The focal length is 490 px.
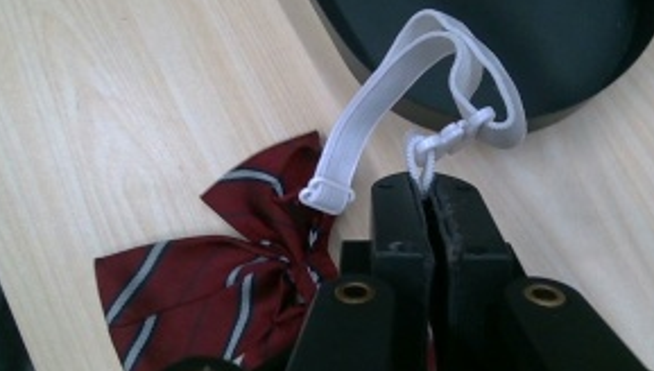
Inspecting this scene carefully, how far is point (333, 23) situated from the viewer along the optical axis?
21.5 centimetres

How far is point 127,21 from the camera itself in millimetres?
251

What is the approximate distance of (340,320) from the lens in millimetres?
65

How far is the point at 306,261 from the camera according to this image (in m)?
0.216

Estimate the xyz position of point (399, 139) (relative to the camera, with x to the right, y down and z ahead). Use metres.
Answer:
(0.034, -0.022, 0.225)

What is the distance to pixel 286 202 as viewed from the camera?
8.59 inches

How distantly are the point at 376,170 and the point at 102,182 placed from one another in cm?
12.8

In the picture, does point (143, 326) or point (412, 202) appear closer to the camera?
point (412, 202)

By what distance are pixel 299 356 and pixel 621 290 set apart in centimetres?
19.8

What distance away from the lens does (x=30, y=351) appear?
231 mm

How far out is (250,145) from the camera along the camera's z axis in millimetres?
233

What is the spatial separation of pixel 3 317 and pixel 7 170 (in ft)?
0.411

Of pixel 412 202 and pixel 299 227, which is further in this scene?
pixel 299 227

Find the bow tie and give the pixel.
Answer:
(220, 268)

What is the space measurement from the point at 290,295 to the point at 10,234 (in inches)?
5.32

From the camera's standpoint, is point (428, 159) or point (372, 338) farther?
point (428, 159)

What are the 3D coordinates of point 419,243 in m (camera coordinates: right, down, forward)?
(0.015, 0.009, 0.080)

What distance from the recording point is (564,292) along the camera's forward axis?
2.66 inches
